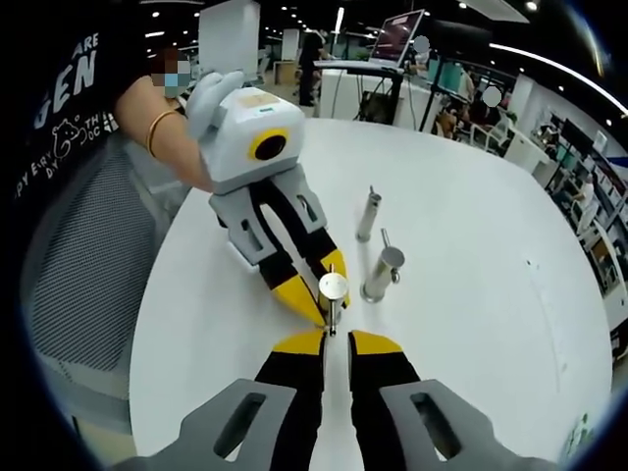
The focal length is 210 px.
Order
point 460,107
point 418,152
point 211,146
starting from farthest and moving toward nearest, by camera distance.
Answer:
point 460,107 > point 418,152 > point 211,146

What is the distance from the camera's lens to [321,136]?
0.420m

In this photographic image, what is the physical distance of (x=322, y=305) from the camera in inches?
5.67

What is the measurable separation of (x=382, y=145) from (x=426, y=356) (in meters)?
0.414

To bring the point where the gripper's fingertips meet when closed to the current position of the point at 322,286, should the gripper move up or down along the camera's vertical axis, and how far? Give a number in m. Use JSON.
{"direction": "up", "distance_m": 0.032}

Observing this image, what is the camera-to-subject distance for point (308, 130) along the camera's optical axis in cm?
44.0

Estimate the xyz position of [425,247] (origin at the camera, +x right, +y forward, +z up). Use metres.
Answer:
(0.124, 0.243, -0.011)

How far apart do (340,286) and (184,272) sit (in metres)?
0.181

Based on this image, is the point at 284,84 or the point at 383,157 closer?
the point at 383,157

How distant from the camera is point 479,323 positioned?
17.9cm

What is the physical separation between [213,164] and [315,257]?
0.101 meters

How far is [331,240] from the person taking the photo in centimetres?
16.9

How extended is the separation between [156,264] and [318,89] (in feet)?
12.355

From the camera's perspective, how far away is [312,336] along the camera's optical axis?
0.103 meters

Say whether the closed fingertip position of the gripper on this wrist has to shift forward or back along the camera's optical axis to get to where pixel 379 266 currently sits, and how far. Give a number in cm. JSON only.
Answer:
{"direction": "forward", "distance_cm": 3.3}

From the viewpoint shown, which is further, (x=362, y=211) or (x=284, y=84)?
(x=284, y=84)

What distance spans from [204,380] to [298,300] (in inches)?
4.81

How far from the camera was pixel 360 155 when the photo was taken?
37.5 centimetres

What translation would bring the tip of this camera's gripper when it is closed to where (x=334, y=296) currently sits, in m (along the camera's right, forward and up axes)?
(0.000, 0.002, 0.026)

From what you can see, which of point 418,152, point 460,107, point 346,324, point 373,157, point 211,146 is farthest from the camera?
point 460,107

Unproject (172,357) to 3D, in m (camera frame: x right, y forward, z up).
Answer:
(-0.151, 0.133, -0.115)

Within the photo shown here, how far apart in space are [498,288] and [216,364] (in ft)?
1.135

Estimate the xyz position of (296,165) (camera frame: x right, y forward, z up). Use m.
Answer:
(-0.027, 0.172, 0.065)

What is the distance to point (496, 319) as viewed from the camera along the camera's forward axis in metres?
0.180

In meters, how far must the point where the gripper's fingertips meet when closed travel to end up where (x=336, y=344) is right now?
0.051

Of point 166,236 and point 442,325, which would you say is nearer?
point 442,325

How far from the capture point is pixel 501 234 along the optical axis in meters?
0.279
